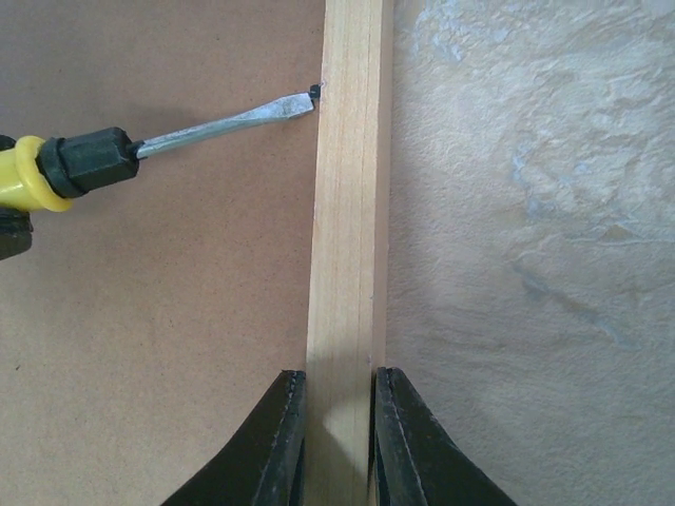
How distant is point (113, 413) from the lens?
0.385 ft

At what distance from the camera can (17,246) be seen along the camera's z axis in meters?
0.10

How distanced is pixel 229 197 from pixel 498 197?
71 millimetres

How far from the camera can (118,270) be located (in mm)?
125

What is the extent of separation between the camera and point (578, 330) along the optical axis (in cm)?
8.9

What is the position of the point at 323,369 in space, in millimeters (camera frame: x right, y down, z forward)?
(-3, 24, 85)

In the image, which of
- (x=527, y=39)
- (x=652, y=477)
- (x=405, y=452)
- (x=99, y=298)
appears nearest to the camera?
(x=405, y=452)

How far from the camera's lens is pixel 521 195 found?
0.10 m

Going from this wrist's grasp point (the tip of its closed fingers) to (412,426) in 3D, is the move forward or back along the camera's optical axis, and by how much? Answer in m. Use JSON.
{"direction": "back", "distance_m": 0.031}

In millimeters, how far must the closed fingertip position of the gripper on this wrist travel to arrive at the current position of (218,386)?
34

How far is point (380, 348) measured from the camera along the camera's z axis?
93 millimetres

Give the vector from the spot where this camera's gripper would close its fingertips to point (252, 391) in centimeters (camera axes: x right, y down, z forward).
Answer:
(-2.2, 0.3, 0.9)

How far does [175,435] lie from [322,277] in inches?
2.49

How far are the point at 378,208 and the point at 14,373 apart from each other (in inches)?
5.12

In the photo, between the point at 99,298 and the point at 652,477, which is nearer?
the point at 652,477

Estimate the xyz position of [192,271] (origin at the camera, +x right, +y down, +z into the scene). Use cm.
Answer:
(-4.1, 0.6, 11.7)

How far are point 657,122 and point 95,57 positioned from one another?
16.9 centimetres

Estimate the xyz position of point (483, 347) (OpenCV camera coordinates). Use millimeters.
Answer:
(34, 22, 95)

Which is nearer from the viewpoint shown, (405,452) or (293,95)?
(405,452)

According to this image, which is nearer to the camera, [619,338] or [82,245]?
[619,338]

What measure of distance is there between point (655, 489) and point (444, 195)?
7.4 cm

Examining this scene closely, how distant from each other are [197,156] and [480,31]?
8.5 centimetres

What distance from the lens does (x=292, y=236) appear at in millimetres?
108

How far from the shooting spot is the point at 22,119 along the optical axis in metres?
0.15

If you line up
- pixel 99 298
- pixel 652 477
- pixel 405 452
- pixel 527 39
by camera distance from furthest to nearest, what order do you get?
pixel 99 298
pixel 527 39
pixel 652 477
pixel 405 452

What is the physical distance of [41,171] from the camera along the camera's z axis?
9.8 centimetres

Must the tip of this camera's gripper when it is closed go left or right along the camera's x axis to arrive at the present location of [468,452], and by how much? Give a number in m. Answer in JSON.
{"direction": "right", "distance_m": 0.029}
